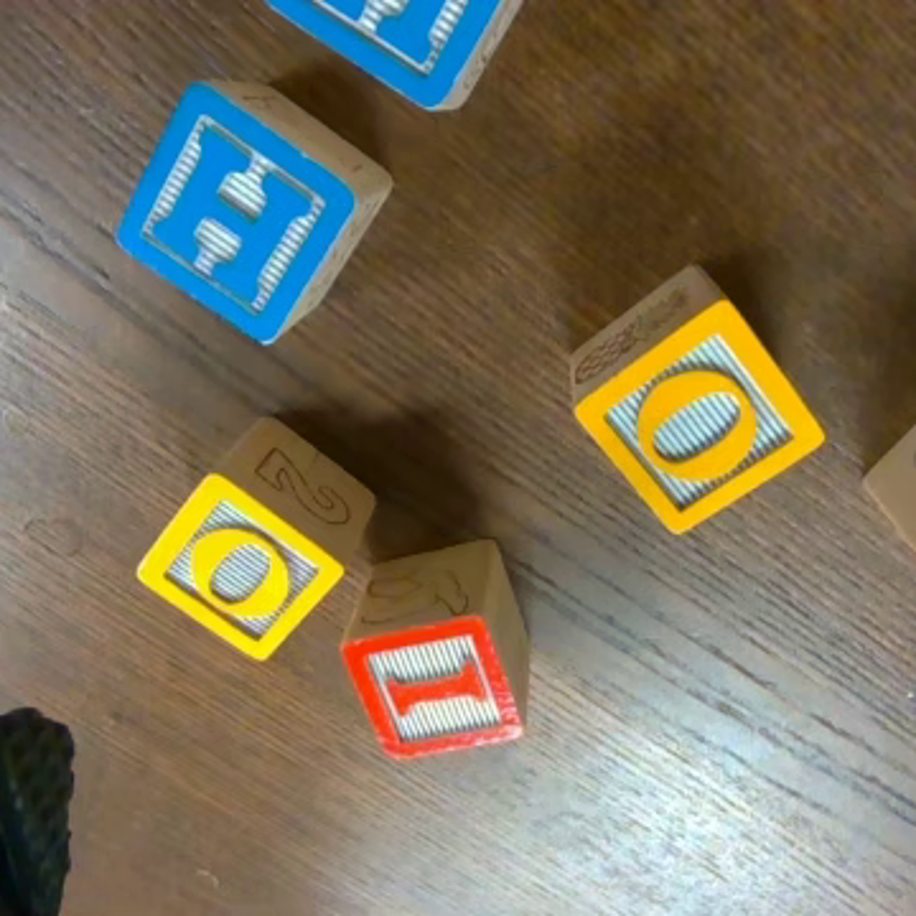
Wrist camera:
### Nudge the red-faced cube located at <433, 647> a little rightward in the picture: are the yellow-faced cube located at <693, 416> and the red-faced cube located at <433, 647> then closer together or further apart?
closer together

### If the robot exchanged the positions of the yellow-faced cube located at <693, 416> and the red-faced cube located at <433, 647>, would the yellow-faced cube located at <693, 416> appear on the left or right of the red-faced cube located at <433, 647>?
left

